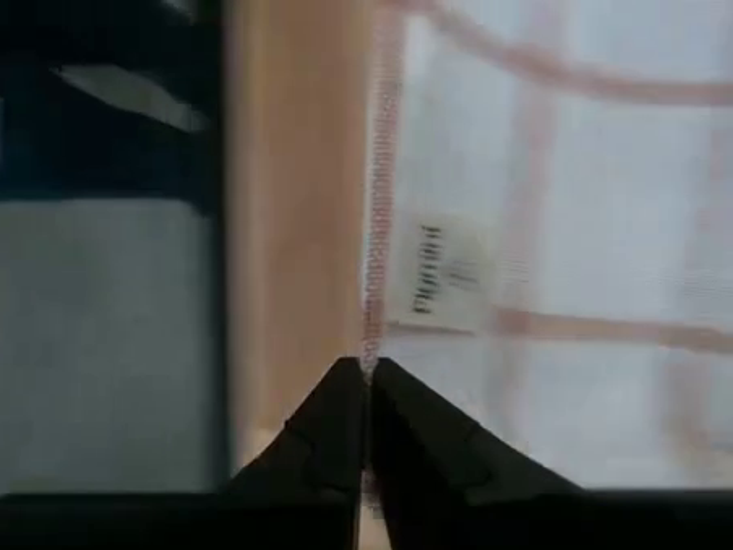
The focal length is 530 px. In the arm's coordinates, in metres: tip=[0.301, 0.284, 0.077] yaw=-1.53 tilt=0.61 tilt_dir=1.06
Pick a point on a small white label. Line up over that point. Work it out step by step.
Small white label: pixel (438, 294)
Going straight down, the gripper lands at: (470, 339)
Error right in the picture ≈ -0.010 m
Error up in the picture ≈ 0.015 m
Picture right, in the arm's axes = (cos(yaw), sin(yaw)) = (cos(-1.53), sin(-1.53)) = (0.041, -0.999)
Picture up, in the arm's axes = (-sin(yaw), cos(yaw)) = (0.999, 0.041)
Move = error right × picture right + error up × picture up = -0.010 × (0.041, -0.999) + 0.015 × (0.999, 0.041) = (0.015, 0.011) m
New position = tip + move = (0.301, 0.284) + (0.015, 0.011) = (0.316, 0.295) m
Distance to move = √(0.015² + 0.011²) = 0.019 m
Lined up before moving (within 0.02 m)? 0.019 < 0.02, so yes
